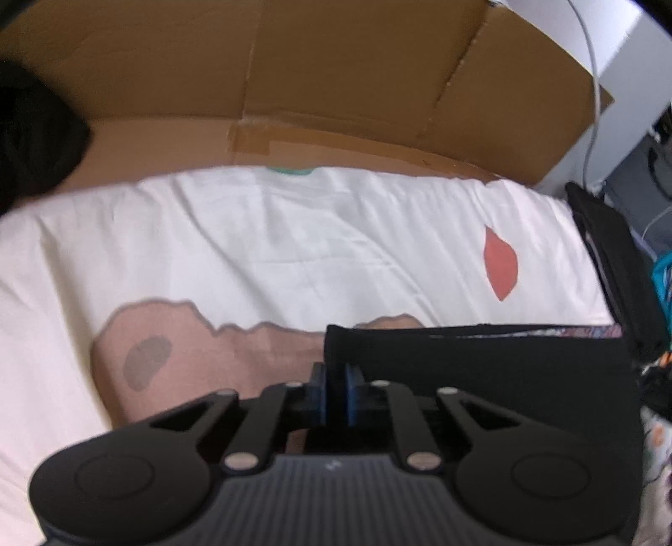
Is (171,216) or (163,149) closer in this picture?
(171,216)

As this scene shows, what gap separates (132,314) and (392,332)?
0.495 ft

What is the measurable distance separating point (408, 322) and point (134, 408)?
0.569 ft

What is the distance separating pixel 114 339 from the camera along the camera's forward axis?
0.140 m

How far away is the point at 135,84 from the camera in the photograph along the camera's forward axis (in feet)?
0.733

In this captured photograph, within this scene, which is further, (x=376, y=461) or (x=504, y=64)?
(x=504, y=64)

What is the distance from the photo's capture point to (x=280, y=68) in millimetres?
248

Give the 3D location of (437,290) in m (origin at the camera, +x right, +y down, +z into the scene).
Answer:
(0.078, -0.005, 0.226)

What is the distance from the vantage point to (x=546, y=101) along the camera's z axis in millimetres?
264

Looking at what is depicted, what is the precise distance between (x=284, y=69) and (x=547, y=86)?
30.8cm

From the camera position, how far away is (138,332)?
0.481 ft

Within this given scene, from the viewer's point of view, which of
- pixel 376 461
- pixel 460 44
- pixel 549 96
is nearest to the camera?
pixel 376 461

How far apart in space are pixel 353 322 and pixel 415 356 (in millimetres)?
43

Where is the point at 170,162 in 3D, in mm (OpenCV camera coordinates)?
(-150, -123, 238)

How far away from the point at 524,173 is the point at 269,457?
50.0cm

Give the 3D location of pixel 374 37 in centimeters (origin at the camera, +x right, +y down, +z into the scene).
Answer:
(3.9, -25.1, 22.3)

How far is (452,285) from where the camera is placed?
234 mm

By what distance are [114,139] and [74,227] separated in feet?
0.492

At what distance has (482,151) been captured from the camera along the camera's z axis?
1.164ft

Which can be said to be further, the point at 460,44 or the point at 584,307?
the point at 584,307

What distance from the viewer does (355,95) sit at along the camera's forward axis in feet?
0.929

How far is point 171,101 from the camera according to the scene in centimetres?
25.5

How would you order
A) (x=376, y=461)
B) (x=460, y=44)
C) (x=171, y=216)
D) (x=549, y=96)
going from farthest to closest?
(x=549, y=96)
(x=460, y=44)
(x=171, y=216)
(x=376, y=461)
